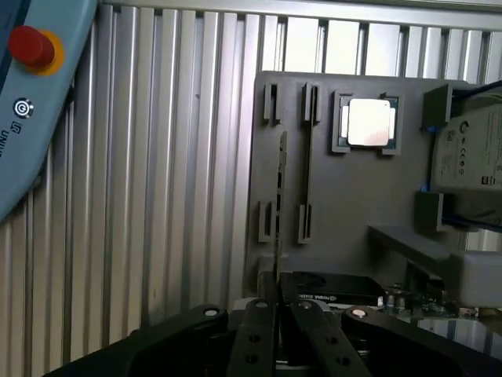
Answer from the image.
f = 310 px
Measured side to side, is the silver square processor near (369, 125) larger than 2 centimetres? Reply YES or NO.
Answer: YES
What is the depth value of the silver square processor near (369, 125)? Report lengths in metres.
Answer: 0.281 metres
